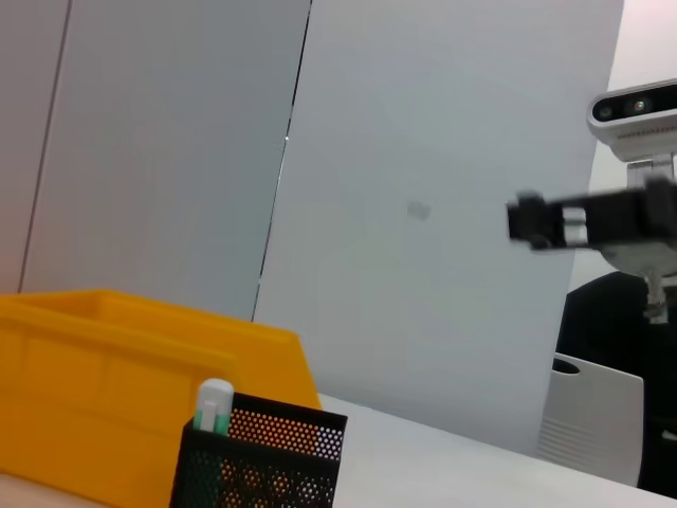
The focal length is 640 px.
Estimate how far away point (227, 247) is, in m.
0.814
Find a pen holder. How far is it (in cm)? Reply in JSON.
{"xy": [266, 460], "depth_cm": 28.2}
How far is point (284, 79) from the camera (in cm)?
86.9
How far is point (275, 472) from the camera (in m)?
0.281
